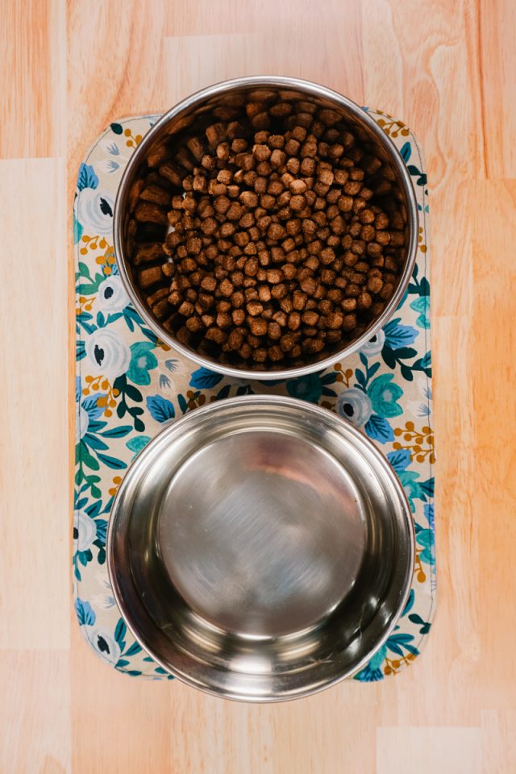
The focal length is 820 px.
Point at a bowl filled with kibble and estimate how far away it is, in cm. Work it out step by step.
Pixel: (266, 226)
Opposite edges: (118, 268), (411, 185)
Apparent size = sqrt((411 - 118)^2 + (268 - 185)^2) = 305 px
True size ≈ 17.7 cm
Distance = focal length * true size / apparent size = 820 * 17.7 / 305 = 47.6 cm
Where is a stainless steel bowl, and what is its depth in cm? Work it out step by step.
Pixel: (260, 548)
Opposite edges: (110, 522), (409, 577)
Apparent size = sqrt((409 - 110)^2 + (577 - 522)^2) = 304 px
True size ≈ 18.7 cm
Distance = focal length * true size / apparent size = 820 * 18.7 / 304 = 50.4 cm
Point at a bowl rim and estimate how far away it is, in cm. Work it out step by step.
Pixel: (164, 440)
Opposite edges: (106, 549), (413, 534)
Apparent size = sqrt((413 - 106)^2 + (549 - 534)^2) = 307 px
True size ≈ 17.6 cm
Distance = focal length * true size / apparent size = 820 * 17.6 / 307 = 47.0 cm
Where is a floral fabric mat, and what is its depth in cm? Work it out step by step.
Pixel: (174, 389)
Opposite edges: (77, 300), (432, 538)
Apparent size = sqrt((432 - 77)^2 + (538 - 300)^2) = 427 px
True size ≈ 26.7 cm
Distance = focal length * true size / apparent size = 820 * 26.7 / 427 = 51.3 cm
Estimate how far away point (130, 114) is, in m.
0.52
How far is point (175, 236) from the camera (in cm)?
48.5
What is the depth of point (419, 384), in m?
0.51
